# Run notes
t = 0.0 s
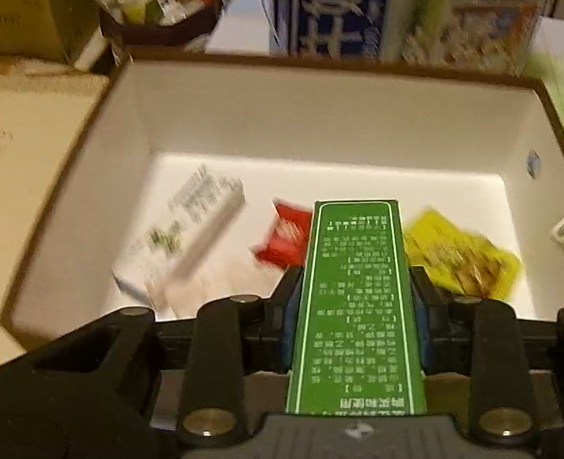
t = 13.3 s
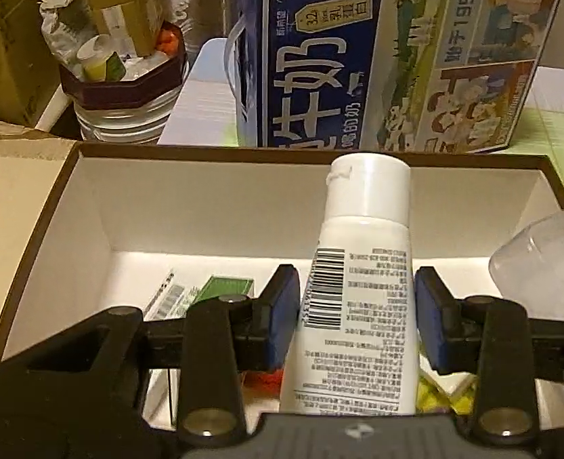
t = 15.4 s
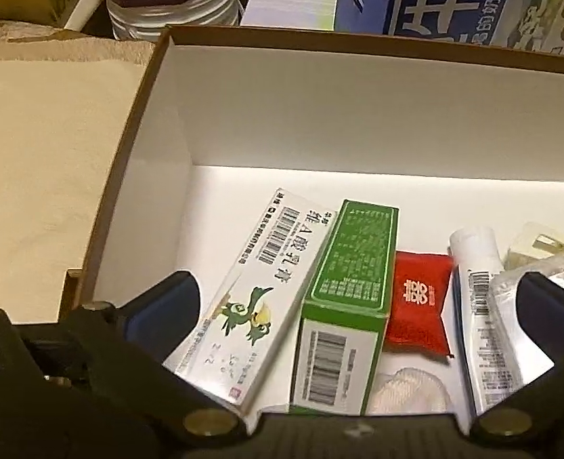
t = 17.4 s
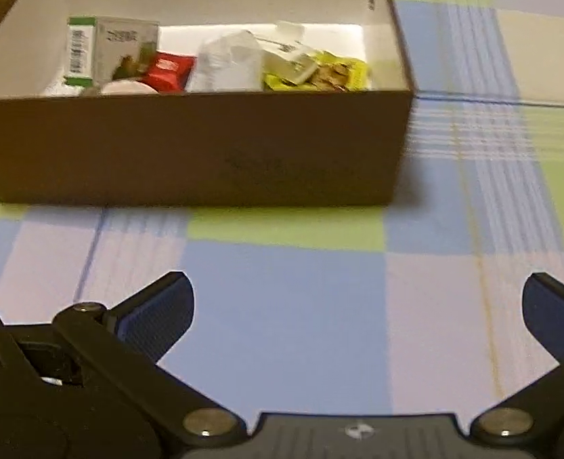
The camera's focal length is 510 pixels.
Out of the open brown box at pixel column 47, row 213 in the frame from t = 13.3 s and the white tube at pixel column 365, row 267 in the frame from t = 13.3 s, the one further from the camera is the open brown box.
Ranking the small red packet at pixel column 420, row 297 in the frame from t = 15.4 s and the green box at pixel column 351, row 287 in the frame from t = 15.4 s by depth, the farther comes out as the small red packet.
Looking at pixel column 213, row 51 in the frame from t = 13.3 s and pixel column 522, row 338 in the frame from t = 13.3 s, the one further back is pixel column 213, row 51 in the frame from t = 13.3 s.
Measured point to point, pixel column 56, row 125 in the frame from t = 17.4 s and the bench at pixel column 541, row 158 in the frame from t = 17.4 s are 396 mm apart.
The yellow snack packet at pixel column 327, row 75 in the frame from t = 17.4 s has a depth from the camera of 442 mm.
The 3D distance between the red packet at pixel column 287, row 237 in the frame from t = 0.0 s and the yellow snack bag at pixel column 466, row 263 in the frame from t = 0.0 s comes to 138 mm.
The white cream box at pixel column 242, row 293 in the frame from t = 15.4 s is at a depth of 263 mm.
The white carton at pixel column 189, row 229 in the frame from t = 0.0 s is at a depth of 380 mm.
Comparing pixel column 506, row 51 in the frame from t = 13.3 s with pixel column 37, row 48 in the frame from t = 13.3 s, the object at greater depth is pixel column 37, row 48 in the frame from t = 13.3 s.
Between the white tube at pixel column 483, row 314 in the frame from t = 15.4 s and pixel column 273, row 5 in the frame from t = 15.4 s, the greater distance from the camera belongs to pixel column 273, row 5 in the frame from t = 15.4 s.
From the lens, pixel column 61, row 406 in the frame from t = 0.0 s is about 67 mm away.
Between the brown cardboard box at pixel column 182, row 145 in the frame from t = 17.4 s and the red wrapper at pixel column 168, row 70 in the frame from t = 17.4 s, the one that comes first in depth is the brown cardboard box.
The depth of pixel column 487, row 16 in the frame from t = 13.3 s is 364 mm.
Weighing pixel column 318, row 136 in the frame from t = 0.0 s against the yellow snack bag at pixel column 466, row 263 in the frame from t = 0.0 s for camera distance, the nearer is the yellow snack bag at pixel column 466, row 263 in the frame from t = 0.0 s.
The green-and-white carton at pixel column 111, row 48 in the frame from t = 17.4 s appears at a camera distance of 380 mm.
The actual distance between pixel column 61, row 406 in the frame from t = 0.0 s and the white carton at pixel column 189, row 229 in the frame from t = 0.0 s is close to 316 mm.
